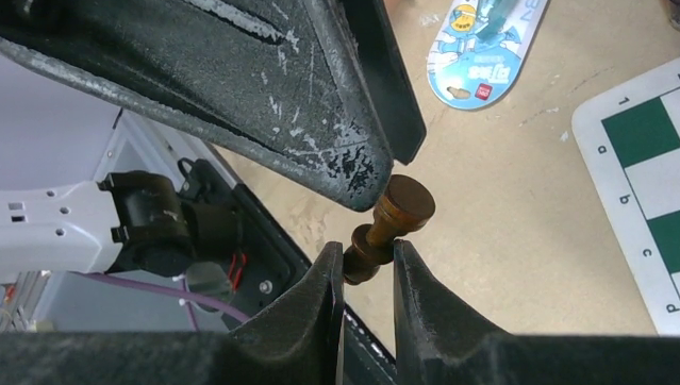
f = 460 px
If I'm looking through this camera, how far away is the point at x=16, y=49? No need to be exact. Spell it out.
eighty-seven millimetres
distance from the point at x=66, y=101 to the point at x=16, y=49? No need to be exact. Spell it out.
six hundred thirty-six millimetres
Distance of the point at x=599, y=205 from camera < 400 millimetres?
yep
